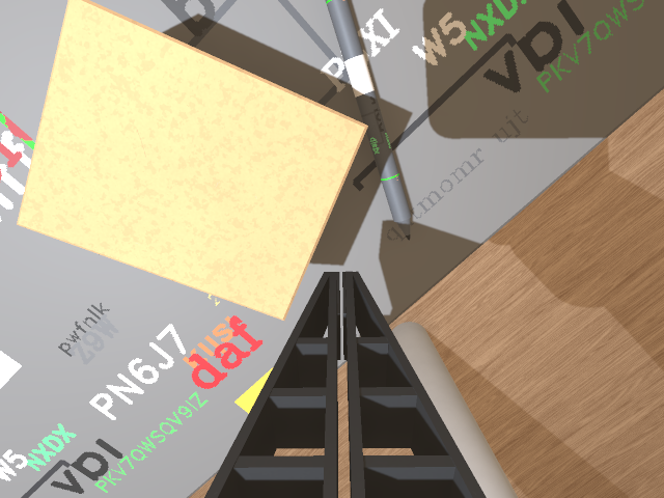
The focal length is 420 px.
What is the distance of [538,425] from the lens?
1.048 metres

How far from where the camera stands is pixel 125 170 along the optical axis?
0.112m

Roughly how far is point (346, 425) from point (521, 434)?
0.440 meters

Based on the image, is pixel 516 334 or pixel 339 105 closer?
pixel 339 105

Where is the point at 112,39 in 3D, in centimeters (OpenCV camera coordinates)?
(-5.3, -5.1, 10.3)

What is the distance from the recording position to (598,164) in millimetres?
866

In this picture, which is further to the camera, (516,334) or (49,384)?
(516,334)

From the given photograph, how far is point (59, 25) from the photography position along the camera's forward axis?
150mm

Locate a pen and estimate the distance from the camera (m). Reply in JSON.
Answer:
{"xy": [369, 111], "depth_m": 0.157}

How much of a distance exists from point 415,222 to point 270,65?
0.084 m

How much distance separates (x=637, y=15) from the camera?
0.158 m

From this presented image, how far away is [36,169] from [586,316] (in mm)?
1095

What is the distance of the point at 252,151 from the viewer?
4.40 inches

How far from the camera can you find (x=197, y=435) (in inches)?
7.98

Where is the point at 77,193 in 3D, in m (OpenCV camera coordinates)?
(-0.068, -0.015, 0.113)

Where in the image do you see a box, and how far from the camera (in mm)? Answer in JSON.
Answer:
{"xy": [183, 162], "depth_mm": 112}

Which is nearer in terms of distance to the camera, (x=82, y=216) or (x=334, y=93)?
(x=82, y=216)

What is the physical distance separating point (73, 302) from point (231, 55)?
0.122 metres

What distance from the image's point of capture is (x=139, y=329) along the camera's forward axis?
185 millimetres
